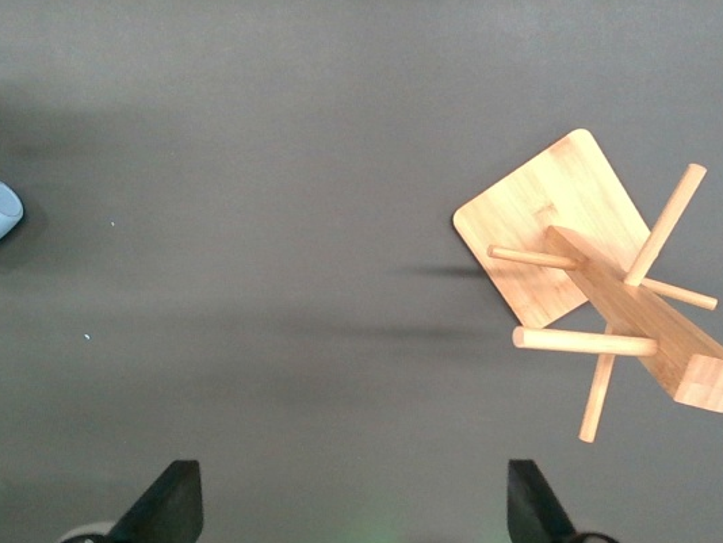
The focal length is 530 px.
Between point (37,481) and point (360,95), the nearer to the camera turns out to be point (360,95).
Of the pair point (456,69) and point (714,358), the one farther out is point (456,69).
Of point (88,10) and point (240,416), the one in front from the camera's view is point (88,10).
Point (611,155) lies at roughly 52.4 cm from the camera.
Between point (611,155) and point (37,481), the distance is 83.5 cm.
The distance separating point (88,10) and point (456,69) is roughly 38.9 cm.
